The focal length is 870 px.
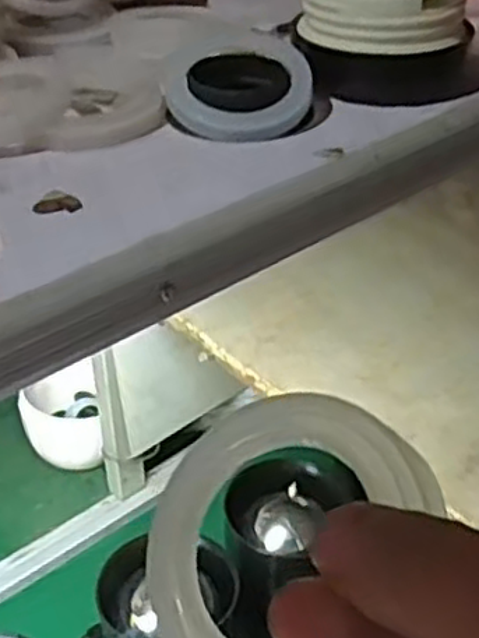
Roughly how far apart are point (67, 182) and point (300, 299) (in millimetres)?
647

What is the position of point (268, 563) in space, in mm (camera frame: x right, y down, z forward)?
(29, 238, 845)

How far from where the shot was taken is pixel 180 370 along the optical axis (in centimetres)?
109.1

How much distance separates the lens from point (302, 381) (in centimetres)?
82.9

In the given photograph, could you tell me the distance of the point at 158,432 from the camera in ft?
3.497

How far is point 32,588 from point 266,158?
849 millimetres

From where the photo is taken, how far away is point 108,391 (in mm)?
1026

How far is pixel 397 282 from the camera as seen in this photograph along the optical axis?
97.0 centimetres

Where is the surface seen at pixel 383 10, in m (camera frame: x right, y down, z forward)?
(0.056, -0.120, 0.337)

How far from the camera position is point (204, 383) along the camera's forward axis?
1.155m

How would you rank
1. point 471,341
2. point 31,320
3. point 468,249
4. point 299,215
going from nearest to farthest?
point 31,320, point 299,215, point 471,341, point 468,249

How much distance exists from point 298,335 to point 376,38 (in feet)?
1.849

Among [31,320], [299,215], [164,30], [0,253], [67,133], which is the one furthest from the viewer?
[164,30]

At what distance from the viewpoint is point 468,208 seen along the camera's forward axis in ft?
3.559

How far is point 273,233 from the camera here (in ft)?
0.955

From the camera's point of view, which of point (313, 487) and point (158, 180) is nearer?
point (158, 180)

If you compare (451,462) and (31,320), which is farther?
(451,462)

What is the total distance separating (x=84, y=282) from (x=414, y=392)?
2.030ft

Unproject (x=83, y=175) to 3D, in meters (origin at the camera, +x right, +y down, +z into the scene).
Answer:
(-0.055, -0.051, 0.306)

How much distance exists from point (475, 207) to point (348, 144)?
0.808 meters

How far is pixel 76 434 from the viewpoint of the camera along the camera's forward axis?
1131mm

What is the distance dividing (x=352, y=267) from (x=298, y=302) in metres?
0.098

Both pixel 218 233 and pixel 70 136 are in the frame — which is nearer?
pixel 218 233
